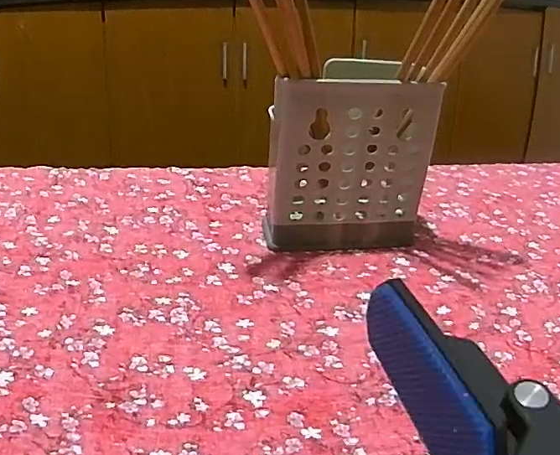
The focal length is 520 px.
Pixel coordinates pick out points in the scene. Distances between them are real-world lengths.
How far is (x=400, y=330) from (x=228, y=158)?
1525mm

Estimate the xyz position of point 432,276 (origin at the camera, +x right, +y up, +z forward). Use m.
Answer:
(0.124, -0.042, 0.407)

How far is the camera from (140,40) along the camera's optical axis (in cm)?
135.8

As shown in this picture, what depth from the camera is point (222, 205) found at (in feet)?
1.582

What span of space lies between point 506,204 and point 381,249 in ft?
0.618

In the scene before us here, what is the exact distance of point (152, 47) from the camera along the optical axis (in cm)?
137.6

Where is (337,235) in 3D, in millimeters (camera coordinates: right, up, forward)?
(48, -8, 428)

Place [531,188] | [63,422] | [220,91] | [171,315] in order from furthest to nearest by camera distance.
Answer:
[220,91] > [531,188] > [171,315] > [63,422]

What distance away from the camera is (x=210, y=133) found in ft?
5.095

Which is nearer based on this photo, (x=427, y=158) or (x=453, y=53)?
(x=453, y=53)

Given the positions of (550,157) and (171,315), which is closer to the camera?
(171,315)

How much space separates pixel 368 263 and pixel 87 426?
24.9cm

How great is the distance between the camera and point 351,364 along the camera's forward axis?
0.314 meters

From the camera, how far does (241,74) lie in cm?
148.5

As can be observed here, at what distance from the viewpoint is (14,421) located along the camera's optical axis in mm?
241

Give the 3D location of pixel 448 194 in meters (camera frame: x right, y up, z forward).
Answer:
(0.183, 0.029, 0.538)

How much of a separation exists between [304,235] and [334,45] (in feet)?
4.027

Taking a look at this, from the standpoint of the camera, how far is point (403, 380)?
0.362 ft

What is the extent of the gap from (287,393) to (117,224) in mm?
227

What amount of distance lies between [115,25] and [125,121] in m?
0.291

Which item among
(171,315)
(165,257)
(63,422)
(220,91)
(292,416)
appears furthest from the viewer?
(220,91)

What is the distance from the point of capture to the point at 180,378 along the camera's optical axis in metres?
0.292

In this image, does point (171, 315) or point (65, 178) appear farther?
point (65, 178)
